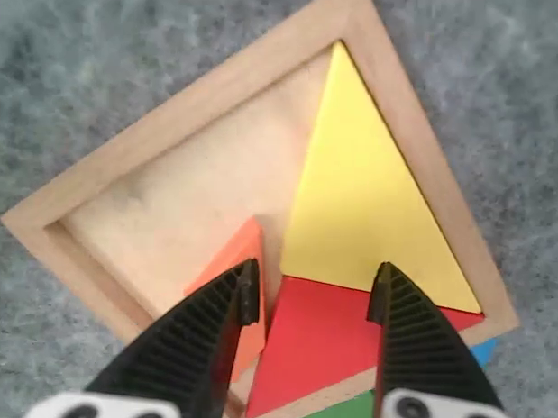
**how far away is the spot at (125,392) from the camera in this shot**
78 millimeters.

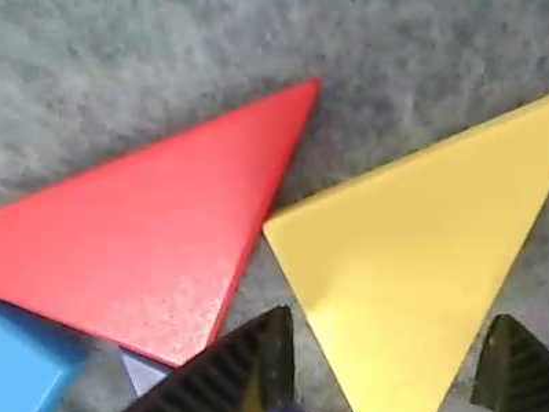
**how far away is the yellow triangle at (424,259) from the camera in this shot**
126 millimeters.

